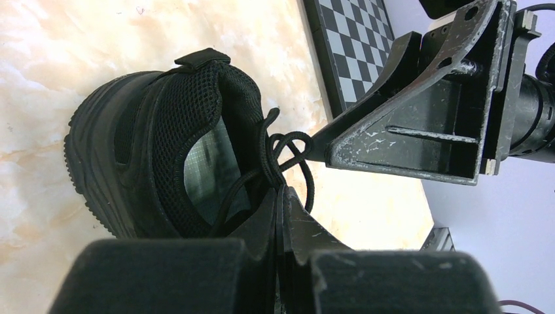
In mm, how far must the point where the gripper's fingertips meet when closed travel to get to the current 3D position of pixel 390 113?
72

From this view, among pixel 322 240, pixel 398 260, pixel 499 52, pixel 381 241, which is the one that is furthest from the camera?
pixel 381 241

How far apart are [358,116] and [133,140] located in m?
0.13

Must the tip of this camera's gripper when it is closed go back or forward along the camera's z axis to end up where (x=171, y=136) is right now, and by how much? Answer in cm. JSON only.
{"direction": "back", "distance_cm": 3.5}

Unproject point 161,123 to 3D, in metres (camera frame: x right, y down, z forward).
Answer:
(-0.049, -0.013, 0.115)

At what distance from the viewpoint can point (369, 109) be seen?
186 mm

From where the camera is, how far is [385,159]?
15.2 cm

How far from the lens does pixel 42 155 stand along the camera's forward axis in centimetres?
16.2

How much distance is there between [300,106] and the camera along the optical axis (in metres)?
0.35

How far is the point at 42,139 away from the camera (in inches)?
6.46

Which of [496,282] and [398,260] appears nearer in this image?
[398,260]

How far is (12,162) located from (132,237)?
0.08 m

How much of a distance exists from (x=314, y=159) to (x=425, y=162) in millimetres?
64

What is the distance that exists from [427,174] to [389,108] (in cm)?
4.1

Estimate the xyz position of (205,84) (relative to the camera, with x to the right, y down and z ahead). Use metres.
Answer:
(-0.031, -0.029, 0.114)

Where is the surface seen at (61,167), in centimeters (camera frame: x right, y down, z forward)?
(-13.2, 0.6, 16.8)

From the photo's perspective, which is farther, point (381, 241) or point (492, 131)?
point (381, 241)

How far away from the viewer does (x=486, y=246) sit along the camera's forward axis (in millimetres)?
619

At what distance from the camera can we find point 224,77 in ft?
0.39

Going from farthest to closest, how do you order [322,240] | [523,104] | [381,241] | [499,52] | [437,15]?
[381,241] > [437,15] > [523,104] > [499,52] > [322,240]

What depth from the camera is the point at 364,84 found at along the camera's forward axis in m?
0.45

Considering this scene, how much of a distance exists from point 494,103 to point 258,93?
132 mm

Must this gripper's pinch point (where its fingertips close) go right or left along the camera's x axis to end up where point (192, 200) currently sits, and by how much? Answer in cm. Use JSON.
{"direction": "left", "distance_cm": 4.2}

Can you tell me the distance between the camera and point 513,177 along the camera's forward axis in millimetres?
558

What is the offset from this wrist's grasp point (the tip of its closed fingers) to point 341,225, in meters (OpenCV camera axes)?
(0.076, 0.068, 0.212)

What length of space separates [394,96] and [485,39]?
0.180 ft

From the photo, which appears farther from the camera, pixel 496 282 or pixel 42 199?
pixel 496 282
